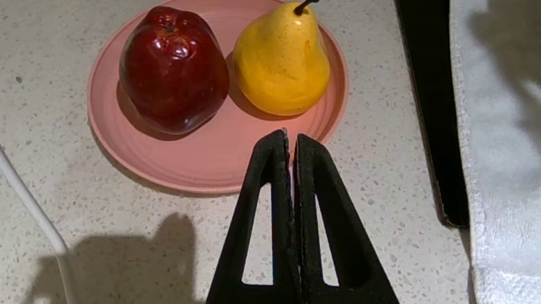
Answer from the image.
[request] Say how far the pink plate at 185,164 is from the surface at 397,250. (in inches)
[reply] 6.5 inches
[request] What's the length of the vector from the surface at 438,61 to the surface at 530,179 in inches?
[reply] 5.0 inches
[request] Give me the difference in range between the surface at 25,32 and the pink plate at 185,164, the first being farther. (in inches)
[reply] 3.2 inches
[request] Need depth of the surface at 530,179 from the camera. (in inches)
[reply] 13.1 inches
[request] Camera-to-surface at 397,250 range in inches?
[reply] 12.4 inches
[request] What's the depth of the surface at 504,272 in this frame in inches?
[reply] 11.8 inches
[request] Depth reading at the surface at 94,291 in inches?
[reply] 11.6 inches
